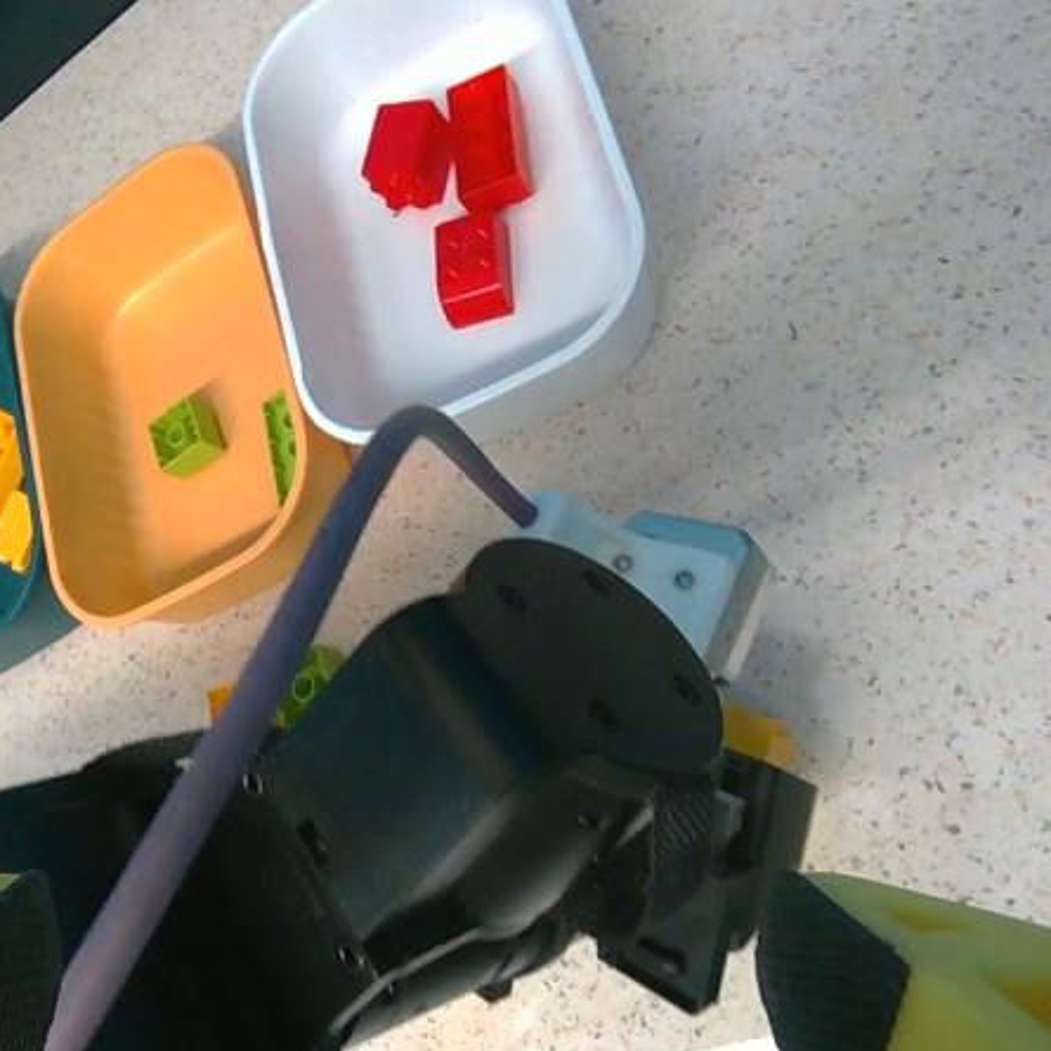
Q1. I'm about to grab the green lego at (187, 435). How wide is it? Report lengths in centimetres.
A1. Maybe 3.9 cm.

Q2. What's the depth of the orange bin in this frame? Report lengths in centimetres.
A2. I'd estimate 56.2 cm.

